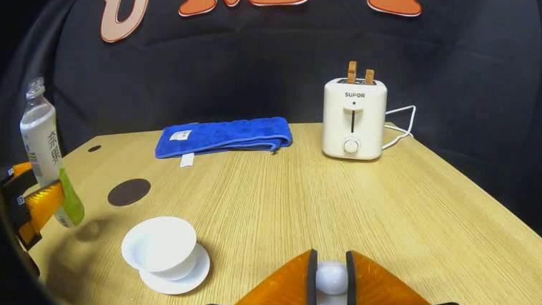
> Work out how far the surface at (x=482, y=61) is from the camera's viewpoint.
42.8 centimeters
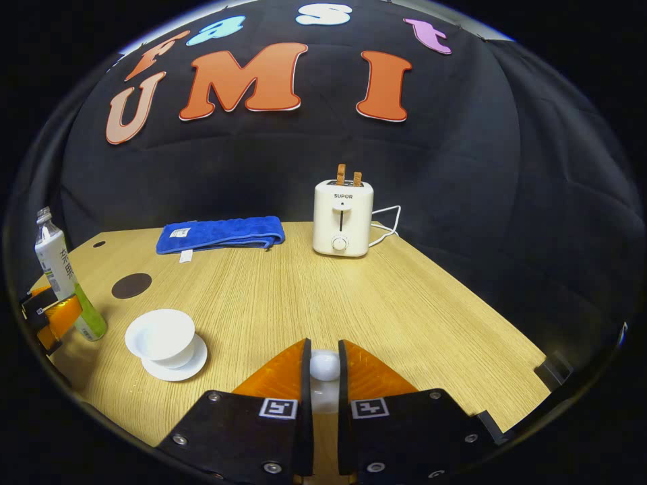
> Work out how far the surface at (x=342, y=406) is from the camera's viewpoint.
6.8 centimeters
